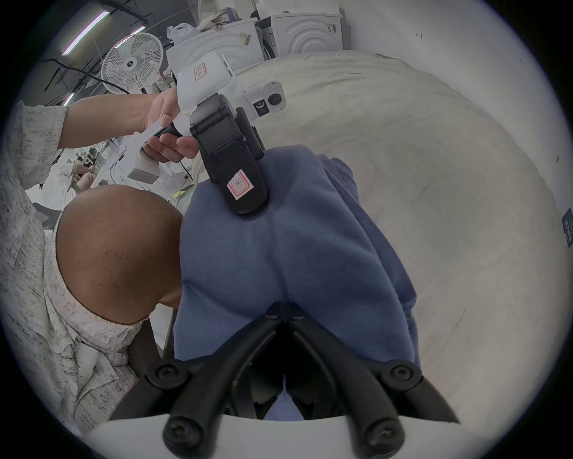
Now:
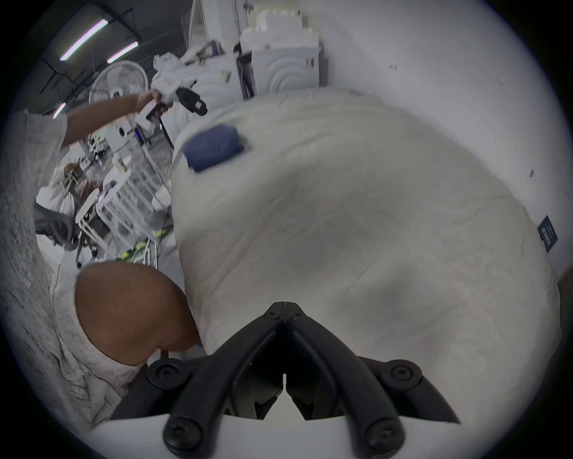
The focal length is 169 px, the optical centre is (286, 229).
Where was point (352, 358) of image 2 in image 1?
on the gripper
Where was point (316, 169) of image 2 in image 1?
[353, 100]
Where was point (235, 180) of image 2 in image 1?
hidden
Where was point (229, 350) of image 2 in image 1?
on the gripper
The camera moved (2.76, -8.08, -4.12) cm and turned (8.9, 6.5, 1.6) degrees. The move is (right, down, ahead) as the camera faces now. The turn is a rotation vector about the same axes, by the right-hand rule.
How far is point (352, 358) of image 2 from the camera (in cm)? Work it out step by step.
Same point in image 1: it moves with the camera, so can't triangulate
Depth: about 4.8 cm
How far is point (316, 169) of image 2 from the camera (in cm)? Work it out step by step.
Same point in image 1: (353, 100)
Lens distortion: too large to triangulate
Depth: about 33.0 cm
